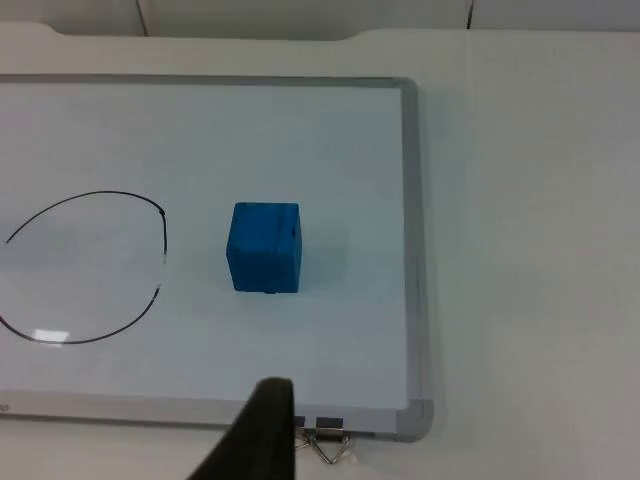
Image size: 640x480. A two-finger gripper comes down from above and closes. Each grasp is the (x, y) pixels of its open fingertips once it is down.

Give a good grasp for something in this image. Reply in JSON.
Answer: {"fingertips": [[221, 251], [313, 253]]}

